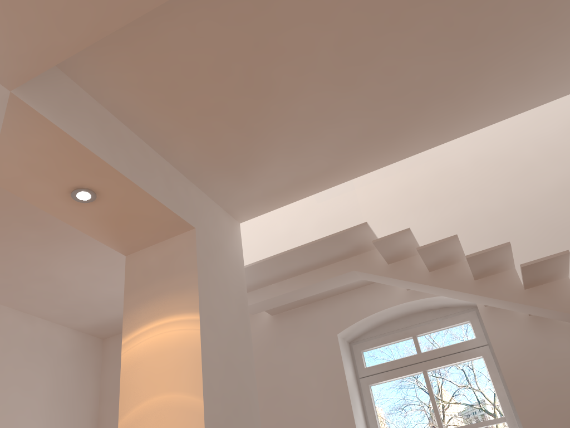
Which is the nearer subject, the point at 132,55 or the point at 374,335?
the point at 132,55

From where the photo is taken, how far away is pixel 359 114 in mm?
3379

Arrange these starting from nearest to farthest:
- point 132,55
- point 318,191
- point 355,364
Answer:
point 132,55, point 318,191, point 355,364

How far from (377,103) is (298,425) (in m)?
2.98

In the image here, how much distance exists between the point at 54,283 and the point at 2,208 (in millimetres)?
1261

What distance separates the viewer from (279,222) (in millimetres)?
5671

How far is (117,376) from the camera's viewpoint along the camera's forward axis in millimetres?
5700

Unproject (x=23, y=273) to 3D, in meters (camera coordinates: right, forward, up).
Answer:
(-2.39, 4.51, -0.55)

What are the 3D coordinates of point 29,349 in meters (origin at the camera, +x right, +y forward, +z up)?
(-2.61, 5.06, -1.39)

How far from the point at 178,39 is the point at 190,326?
1.74 m

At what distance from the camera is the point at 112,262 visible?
14.9ft

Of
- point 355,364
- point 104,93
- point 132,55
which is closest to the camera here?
point 132,55

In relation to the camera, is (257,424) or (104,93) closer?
(104,93)

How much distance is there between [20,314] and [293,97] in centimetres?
384

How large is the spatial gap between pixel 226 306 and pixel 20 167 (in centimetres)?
161

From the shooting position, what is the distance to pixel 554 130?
4723mm

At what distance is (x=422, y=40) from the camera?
2932 millimetres

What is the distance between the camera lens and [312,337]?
191 inches

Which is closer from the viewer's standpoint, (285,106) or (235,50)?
(235,50)

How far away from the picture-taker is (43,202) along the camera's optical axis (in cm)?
306

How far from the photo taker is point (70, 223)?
3288 mm

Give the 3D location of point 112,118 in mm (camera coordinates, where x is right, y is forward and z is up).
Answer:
(-1070, 3056, 591)

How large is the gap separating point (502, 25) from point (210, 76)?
1.76 metres
